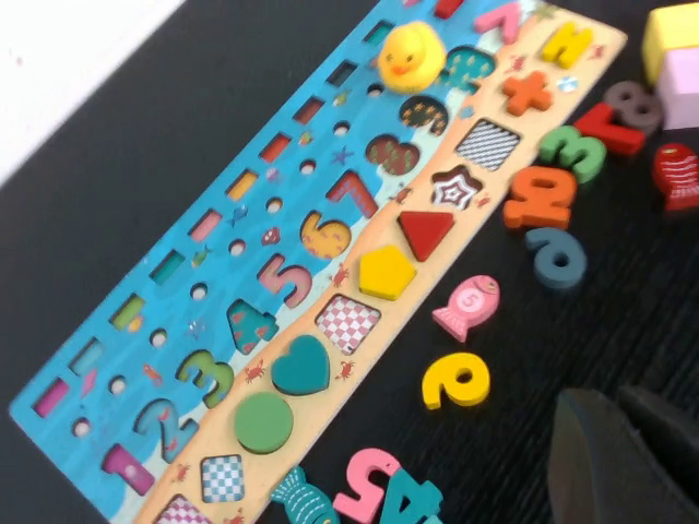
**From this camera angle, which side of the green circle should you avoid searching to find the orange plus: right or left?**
Left.

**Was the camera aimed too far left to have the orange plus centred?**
Yes.

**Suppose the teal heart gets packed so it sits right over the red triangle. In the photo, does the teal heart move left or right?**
Right.

